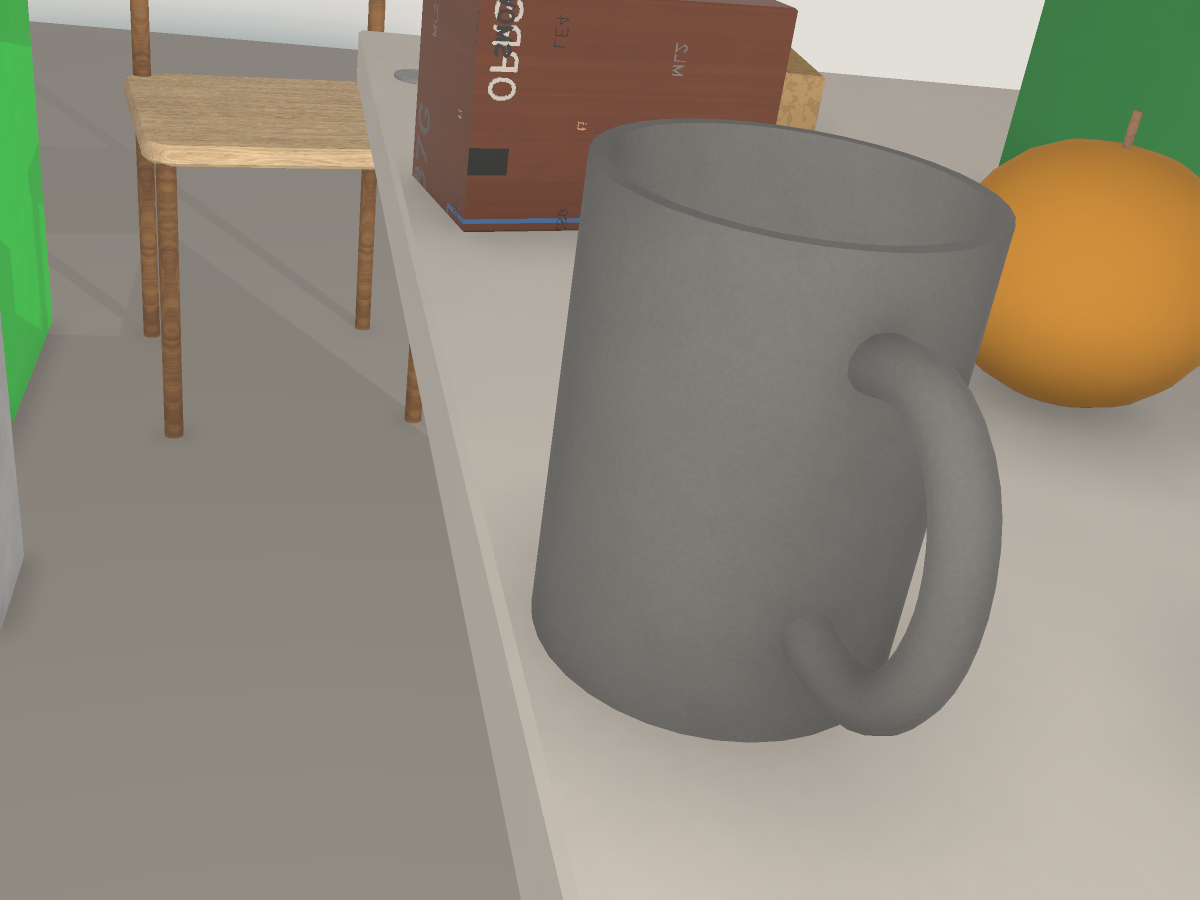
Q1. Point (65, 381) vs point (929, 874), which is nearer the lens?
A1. Should be point (929, 874).

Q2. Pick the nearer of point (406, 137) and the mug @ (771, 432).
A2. The mug @ (771, 432) is in front.

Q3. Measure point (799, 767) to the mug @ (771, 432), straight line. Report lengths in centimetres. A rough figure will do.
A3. 6 centimeters or so.

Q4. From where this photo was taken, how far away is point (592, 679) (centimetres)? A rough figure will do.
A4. Around 23 centimeters.

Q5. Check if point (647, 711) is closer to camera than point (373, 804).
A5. yep

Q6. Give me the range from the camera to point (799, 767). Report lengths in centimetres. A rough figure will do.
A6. 22 centimeters, roughly.

